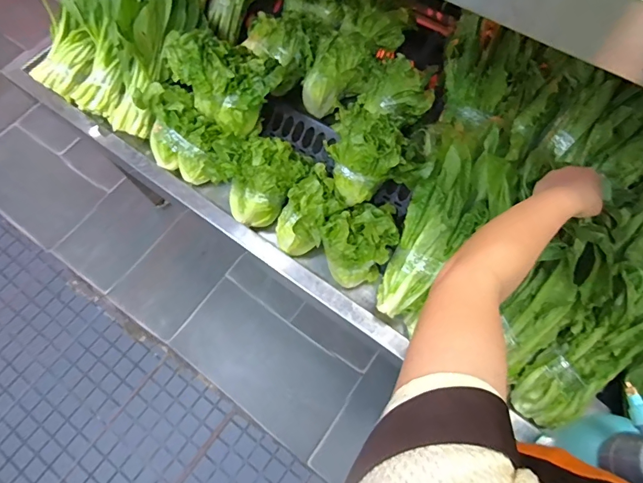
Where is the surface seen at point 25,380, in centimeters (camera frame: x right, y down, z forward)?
(-99.4, 47.1, 152.0)

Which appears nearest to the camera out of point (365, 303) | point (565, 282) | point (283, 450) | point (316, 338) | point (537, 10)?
point (537, 10)

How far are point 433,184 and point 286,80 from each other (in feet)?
1.250

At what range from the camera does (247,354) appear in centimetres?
146.2

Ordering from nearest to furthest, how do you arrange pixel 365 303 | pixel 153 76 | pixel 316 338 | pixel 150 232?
pixel 365 303 → pixel 153 76 → pixel 316 338 → pixel 150 232

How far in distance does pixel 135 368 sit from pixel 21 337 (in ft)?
1.463

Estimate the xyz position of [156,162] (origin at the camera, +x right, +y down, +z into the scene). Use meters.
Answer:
(-0.338, -0.164, 0.901)

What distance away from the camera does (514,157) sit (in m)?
0.664

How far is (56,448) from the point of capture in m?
1.424

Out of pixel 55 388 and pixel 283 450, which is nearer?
pixel 283 450

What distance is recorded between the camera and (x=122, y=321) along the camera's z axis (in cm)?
155.7

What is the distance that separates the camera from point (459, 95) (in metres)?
0.811

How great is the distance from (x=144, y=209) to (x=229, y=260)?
42.2 centimetres

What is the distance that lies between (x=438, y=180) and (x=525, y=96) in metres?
0.255

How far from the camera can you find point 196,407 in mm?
1397

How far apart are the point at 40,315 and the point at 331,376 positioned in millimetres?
1076

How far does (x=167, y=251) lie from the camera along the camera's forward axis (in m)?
1.655

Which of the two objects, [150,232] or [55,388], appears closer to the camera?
[55,388]

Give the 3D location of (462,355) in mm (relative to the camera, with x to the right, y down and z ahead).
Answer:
(91, 73, 260)

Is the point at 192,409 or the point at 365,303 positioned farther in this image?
the point at 192,409

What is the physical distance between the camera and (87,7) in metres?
0.898

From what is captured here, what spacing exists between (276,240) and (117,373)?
985mm

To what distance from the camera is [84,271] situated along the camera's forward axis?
1662mm
